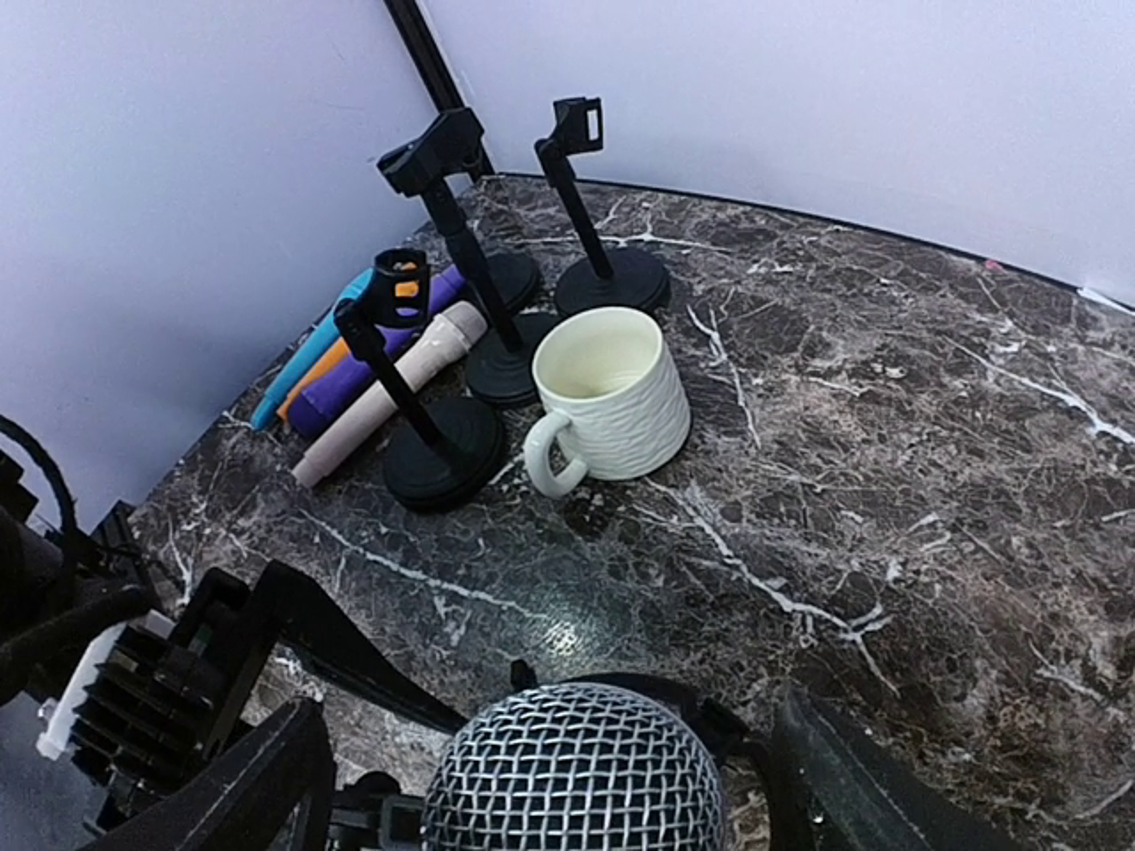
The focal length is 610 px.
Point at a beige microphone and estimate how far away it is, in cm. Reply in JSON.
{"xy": [458, 327], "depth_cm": 56.1}
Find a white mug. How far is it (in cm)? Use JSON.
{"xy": [641, 429], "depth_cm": 39.7}
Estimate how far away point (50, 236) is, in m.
0.505
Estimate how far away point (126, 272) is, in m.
0.591
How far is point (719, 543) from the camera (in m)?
0.378
